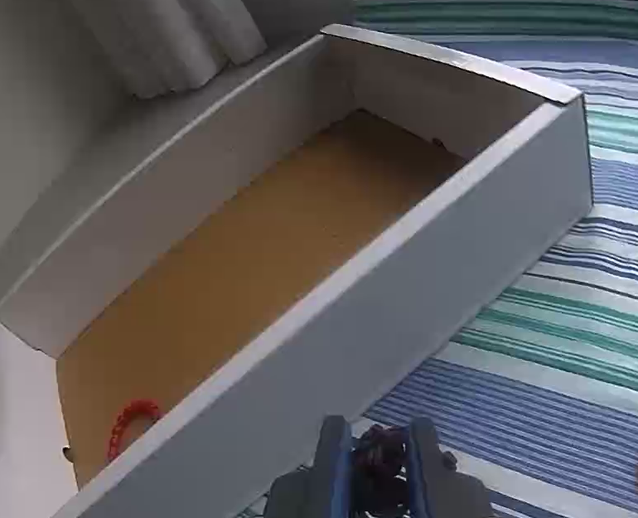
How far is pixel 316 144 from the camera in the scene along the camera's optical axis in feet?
1.77

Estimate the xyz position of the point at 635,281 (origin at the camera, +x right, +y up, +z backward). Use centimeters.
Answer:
(20.2, -1.2, -28.2)

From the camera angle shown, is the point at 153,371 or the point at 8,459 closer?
the point at 8,459

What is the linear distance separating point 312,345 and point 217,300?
0.21 meters

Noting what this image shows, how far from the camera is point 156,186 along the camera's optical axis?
49.2cm

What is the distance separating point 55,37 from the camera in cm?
88.2

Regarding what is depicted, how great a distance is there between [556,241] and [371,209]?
16.2 cm

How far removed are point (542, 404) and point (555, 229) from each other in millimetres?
123

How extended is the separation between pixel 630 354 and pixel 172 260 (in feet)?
1.41

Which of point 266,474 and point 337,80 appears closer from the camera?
point 266,474

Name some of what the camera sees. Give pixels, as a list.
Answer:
- dark cord necklace [379, 468]

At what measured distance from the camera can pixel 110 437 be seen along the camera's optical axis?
39.2 cm

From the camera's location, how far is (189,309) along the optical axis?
45.6 cm

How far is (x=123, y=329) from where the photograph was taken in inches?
19.16

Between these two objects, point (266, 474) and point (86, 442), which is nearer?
point (266, 474)

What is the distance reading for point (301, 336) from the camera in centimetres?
25.2

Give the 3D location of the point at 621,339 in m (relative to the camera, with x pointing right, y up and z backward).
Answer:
(0.179, -0.046, -0.263)

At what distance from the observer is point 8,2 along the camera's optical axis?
0.79 meters
